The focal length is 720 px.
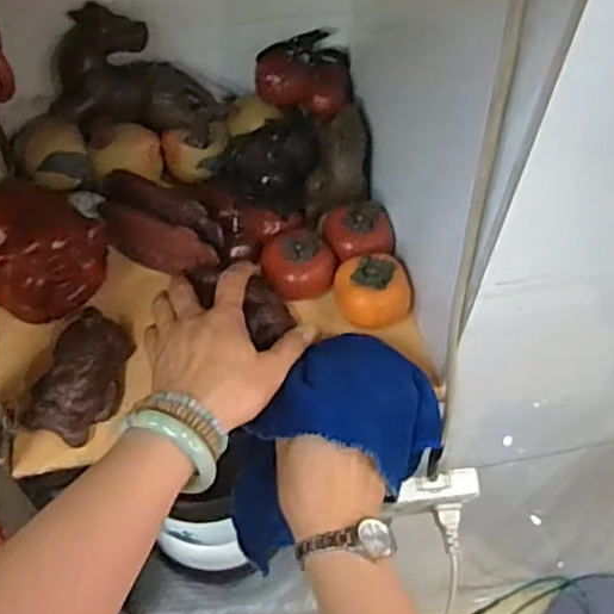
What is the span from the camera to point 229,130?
2.117 ft

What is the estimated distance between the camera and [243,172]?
1.959ft

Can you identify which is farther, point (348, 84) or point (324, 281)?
point (348, 84)

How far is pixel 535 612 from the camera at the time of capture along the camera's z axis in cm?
117.0

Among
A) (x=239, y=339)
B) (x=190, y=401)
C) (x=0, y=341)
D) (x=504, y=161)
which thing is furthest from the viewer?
(x=0, y=341)

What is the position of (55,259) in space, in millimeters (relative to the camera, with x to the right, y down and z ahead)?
(-182, -35, 524)

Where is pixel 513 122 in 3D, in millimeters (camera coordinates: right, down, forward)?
(105, -94, 368)

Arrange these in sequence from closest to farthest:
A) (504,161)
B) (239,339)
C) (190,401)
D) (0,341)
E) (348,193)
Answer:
(504,161), (190,401), (239,339), (0,341), (348,193)

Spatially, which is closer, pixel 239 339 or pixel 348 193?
pixel 239 339

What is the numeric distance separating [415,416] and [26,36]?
44.3 cm

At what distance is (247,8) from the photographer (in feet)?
2.063

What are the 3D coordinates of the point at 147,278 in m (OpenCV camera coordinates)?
(-0.134, -0.024, 0.608)

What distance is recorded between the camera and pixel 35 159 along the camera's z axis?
24.45 inches

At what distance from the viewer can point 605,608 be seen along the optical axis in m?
1.140

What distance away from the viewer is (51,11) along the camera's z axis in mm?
602

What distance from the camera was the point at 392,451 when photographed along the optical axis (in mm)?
485

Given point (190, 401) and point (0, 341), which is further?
point (0, 341)

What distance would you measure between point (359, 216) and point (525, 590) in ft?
2.791

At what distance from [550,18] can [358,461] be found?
0.917ft

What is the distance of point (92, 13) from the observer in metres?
0.570

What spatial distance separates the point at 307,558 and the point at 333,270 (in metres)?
0.229

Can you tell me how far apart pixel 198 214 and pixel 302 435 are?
0.689ft
